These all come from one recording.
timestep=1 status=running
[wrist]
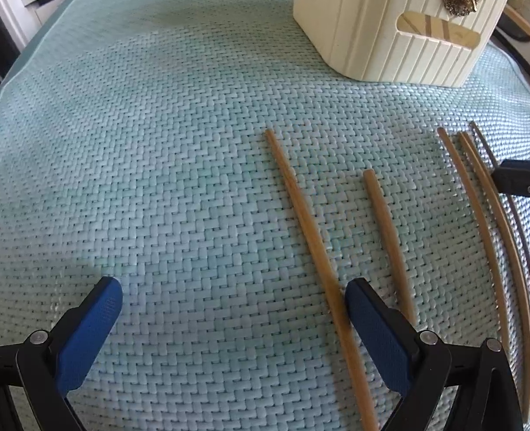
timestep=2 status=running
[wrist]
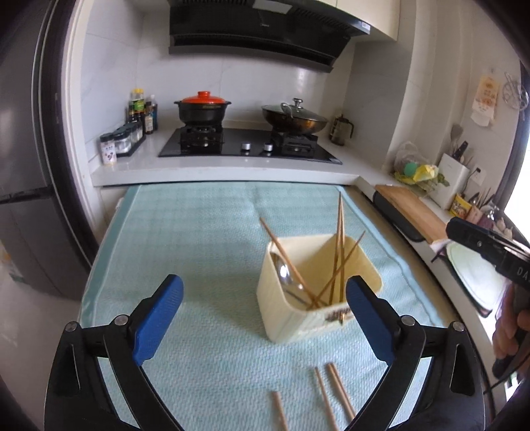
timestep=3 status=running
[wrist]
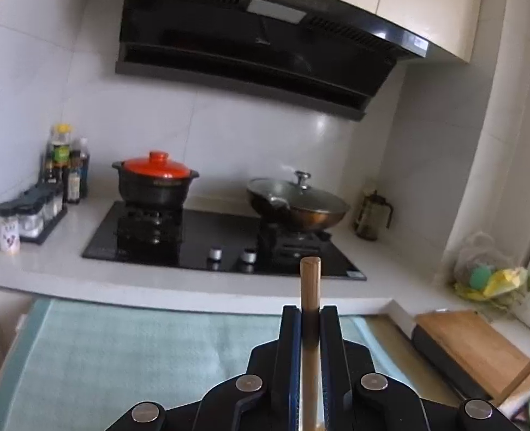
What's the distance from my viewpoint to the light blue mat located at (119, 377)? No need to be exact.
48 centimetres
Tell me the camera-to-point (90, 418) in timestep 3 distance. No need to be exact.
39 centimetres
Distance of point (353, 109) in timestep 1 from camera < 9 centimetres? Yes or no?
no
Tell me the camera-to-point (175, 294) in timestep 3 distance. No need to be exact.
68 centimetres
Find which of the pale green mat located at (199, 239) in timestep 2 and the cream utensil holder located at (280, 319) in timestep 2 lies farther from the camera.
the pale green mat
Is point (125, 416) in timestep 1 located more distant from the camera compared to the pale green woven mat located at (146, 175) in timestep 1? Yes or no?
no
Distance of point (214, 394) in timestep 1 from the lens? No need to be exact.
10 centimetres
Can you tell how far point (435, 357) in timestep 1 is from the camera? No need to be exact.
6 centimetres
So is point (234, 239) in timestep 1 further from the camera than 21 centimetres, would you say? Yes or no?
no
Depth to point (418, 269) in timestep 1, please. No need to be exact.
12 centimetres
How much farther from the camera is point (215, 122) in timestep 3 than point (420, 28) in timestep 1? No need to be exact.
102 centimetres
